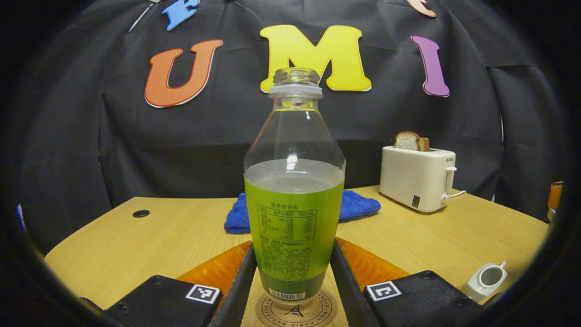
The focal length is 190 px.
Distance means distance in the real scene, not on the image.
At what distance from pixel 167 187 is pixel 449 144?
39.37 inches

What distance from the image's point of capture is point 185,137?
461mm

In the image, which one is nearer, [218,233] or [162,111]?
[218,233]

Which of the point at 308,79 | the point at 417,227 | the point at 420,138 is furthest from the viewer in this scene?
the point at 420,138

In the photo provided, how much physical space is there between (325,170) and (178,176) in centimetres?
52.5

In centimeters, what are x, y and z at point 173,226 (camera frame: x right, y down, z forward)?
(-23.9, 14.4, 30.7)

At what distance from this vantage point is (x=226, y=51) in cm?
44.9

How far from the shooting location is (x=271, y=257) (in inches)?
3.90

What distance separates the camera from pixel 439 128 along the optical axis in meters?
0.530

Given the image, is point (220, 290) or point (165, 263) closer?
point (220, 290)

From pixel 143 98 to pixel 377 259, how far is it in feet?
2.352

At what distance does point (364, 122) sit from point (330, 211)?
18.86 inches

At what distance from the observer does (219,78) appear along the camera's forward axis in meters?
0.455

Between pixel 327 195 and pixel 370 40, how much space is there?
2.239ft

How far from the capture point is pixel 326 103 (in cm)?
48.1

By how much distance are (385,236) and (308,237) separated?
0.843 ft

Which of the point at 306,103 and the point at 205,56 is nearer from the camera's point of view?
the point at 306,103

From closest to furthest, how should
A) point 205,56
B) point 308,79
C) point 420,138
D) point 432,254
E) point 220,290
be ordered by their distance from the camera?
1. point 220,290
2. point 308,79
3. point 432,254
4. point 420,138
5. point 205,56

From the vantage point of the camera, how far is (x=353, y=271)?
86 mm

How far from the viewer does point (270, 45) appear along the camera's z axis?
1.458 ft

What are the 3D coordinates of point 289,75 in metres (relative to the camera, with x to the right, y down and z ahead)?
(-0.001, -0.054, 0.092)

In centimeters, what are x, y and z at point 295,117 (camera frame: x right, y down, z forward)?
(0.2, -2.7, 9.4)

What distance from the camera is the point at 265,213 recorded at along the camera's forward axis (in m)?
0.090
